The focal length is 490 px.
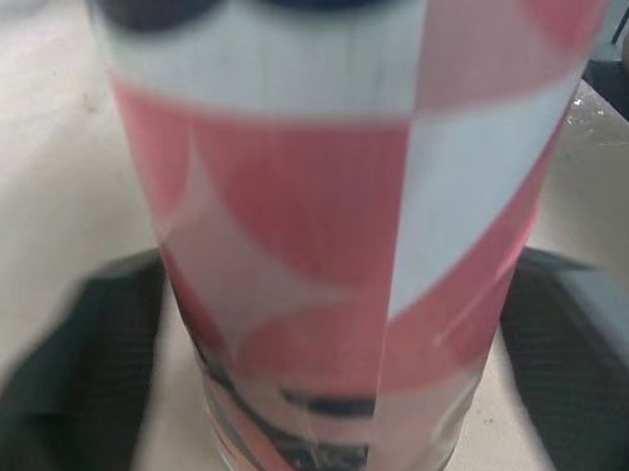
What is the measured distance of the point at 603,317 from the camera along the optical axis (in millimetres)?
65

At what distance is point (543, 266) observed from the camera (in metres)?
0.074

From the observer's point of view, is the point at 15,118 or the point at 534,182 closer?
the point at 534,182

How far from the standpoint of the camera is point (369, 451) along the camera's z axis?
75 millimetres

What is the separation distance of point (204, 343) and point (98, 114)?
0.186 m

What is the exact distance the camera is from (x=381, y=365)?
0.061m

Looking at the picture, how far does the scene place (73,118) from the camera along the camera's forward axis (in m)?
0.218

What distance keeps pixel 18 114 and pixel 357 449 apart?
0.225 metres

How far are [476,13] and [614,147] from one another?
7.33 inches

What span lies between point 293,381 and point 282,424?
0.036 feet

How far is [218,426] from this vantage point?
0.087 meters

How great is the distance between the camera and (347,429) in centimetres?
6.9

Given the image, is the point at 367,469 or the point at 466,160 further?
the point at 367,469

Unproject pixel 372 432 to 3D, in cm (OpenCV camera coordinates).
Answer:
(0.8, 2.8, 7.1)

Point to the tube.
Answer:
(346,221)

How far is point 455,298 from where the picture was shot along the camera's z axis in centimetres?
6.0

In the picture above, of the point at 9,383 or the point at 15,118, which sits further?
the point at 15,118

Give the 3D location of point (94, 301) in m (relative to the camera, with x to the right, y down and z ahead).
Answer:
(-0.032, 0.009, 0.069)
